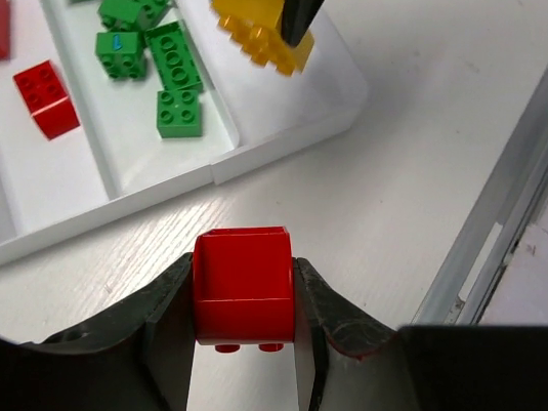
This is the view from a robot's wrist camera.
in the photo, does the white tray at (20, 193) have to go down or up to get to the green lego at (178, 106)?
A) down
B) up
B) up
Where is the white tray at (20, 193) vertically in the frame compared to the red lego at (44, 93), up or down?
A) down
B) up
A) down
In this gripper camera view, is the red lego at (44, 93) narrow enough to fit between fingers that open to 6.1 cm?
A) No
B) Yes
B) Yes
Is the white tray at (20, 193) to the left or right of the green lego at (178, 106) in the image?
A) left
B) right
A) left
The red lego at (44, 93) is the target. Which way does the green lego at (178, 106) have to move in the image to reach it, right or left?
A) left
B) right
A) left
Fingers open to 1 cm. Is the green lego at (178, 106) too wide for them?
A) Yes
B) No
A) Yes
